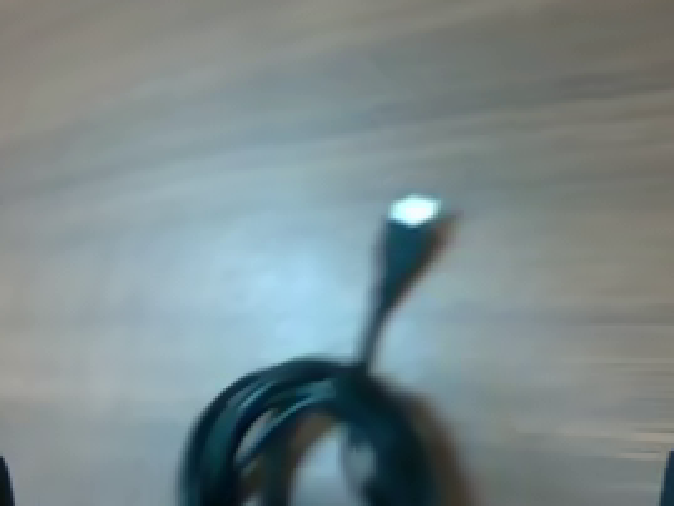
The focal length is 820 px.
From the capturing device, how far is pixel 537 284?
34.8 cm

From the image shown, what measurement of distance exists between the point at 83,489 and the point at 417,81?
0.959 feet

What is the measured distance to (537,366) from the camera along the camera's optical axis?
339mm

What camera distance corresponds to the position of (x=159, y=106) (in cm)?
52.2

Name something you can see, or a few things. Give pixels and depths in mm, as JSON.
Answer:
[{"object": "coil", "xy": [319, 487], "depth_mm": 383}]

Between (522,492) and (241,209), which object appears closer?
(522,492)

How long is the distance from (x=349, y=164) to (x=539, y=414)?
0.162 meters

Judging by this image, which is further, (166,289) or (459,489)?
(166,289)

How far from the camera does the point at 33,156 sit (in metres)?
0.588

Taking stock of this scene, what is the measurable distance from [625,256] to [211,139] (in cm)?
25.8

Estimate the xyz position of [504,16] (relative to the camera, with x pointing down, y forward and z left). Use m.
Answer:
(-0.117, 0.391, -0.083)

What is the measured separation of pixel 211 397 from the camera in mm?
433

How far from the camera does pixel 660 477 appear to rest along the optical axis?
0.992ft

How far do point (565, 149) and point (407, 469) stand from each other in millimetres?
154

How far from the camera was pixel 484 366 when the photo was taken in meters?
0.352

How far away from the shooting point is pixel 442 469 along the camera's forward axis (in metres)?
0.351

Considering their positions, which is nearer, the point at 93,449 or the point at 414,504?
the point at 414,504

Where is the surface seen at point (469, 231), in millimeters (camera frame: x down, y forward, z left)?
(-10, 372, -61)
